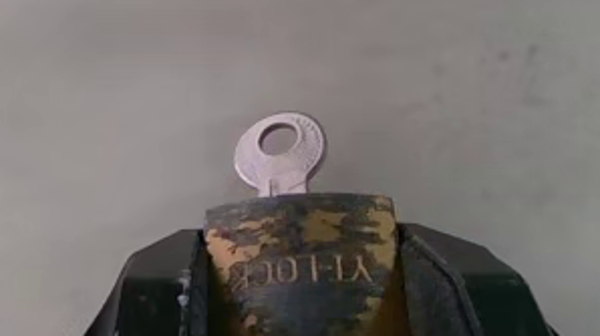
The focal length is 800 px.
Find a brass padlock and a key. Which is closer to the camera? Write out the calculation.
Brass padlock: pixel (305, 278), depth ≈ 8.7 cm
Key: pixel (277, 147), depth ≈ 10.9 cm
Depths: 8.7 < 10.9
Closer: brass padlock
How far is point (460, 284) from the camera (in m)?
0.08
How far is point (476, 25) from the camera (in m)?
0.12
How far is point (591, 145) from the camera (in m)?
0.11
